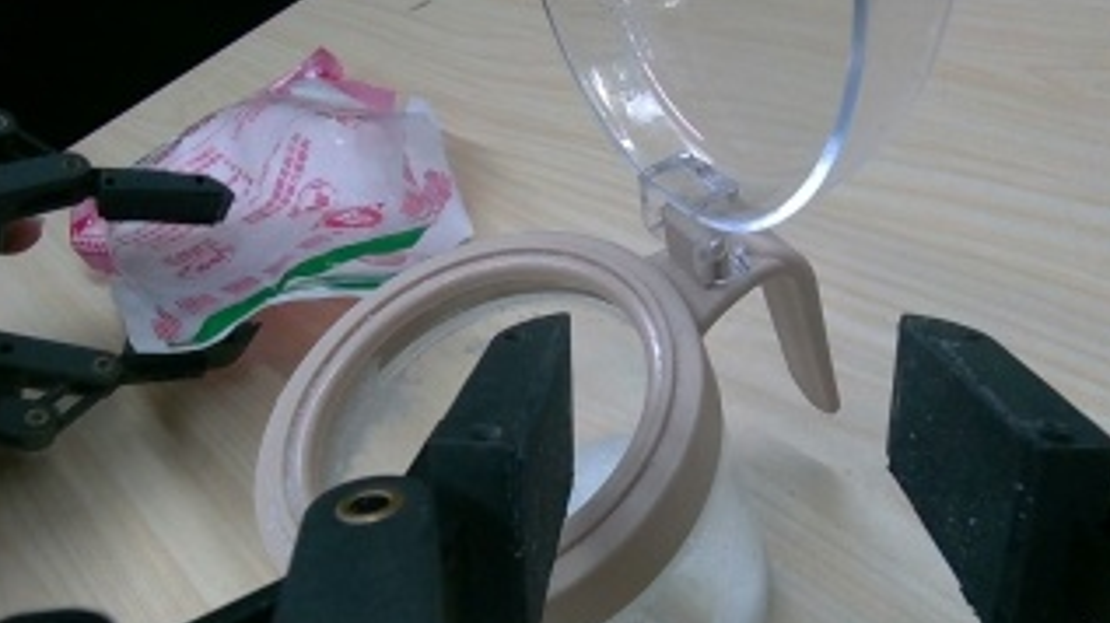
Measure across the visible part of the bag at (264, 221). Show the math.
True size ≈ 12.9 cm
Opposite edges: (121, 307), (434, 120)
Size in pixels = √((434 - 121)² + (307 - 120)²) = 365 px
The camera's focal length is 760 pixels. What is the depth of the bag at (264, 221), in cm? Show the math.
Distance from the camera = focal length × true size / size in pixels = 760 × 12.9 / 365 = 26.9 cm
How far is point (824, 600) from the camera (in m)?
0.18
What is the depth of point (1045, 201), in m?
0.25
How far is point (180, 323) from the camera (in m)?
0.25
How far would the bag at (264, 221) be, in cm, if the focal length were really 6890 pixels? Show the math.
Distance from the camera = focal length × true size / size in pixels = 6890 × 12.9 / 365 = 243.5 cm
